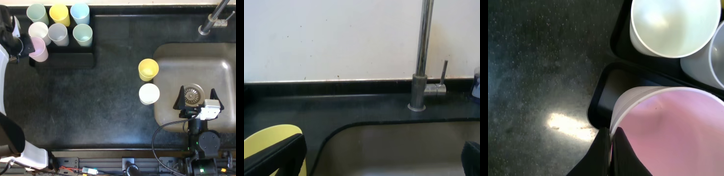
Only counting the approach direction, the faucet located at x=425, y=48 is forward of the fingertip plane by 31.6 cm.
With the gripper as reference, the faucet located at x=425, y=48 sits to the right.
